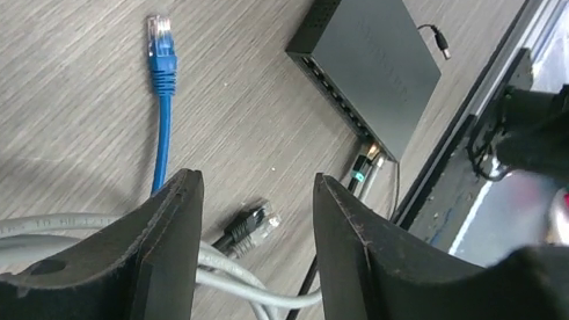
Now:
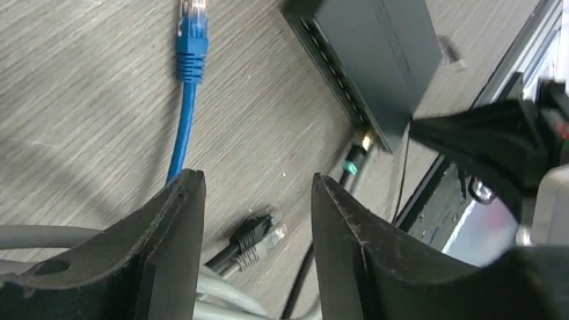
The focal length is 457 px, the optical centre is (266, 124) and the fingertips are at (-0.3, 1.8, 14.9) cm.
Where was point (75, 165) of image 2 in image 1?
[74, 174]
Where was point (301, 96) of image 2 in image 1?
[281, 97]
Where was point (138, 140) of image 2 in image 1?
[127, 149]
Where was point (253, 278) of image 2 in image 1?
[254, 265]
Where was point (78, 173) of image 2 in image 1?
[77, 181]
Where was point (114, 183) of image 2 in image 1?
[111, 186]
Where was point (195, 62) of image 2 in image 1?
[166, 77]
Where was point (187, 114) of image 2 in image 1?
[165, 123]
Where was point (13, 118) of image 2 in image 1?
[16, 141]
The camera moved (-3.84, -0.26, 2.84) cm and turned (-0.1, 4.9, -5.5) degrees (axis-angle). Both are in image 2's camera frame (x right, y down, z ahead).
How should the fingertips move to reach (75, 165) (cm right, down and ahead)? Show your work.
Match in image 1: (74, 174)
Lens distortion: small
Corrected for the turn = (74, 174) rotated by (0.1, -4.9, 5.5) degrees = (22, 154)
Disparity in x = 22 − 75 = -53 px
Pixels from centre = 22 − 266 = -244 px
Depth = (focal length × move right − pixels from centre × move ahead) / disparity = (457 × (-3.84) − (-244) × 2.84) / (-53) = (-1754.88 − (-692.96)) / (-53) = -1061.92 / (-53) = 20.0 cm
Right of the camera = (x − centre x) × depth / focal length = (75 − 266) × 20.0 / 457 = -8.4 cm
Down from the camera = (y − centre y) × depth / focal length = (165 − 124) × 20.0 / 457 = 1.8 cm
Offset = (right, down, depth) − fingertips = (-8.4, 1.8, 20.0) − (-0.3, 1.8, 14.9) = (-8.1, 0.0, 5.1) cm
Between the fingers? no
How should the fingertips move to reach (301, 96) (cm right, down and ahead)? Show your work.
Match in image 1: (281, 97)
Lens distortion: small
Corrected for the turn = (281, 97) rotated by (0.1, -4.9, 5.5) degrees = (245, 96)
Disparity in x = 245 − 301 = -56 px
Pixels from centre = 245 − 266 = -21 px
Depth = (focal length × move right − pixels from centre × move ahead) / disparity = (457 × (-3.84) − (-21) × 2.84) / (-56) = (-1754.88 − (-59.64)) / (-56) = -1695.24 / (-56) = 30.3 cm
Right of the camera = (x − centre x) × depth / focal length = (301 − 266) × 30.3 / 457 = 2.3 cm
Down from the camera = (y − centre y) × depth / focal length = (96 − 124) × 30.3 / 457 = -1.9 cm
Offset = (right, down, depth) − fingertips = (2.3, -1.9, 30.3) − (-0.3, 1.8, 14.9) = (2.6, -3.7, 15.4) cm
Between the fingers? no
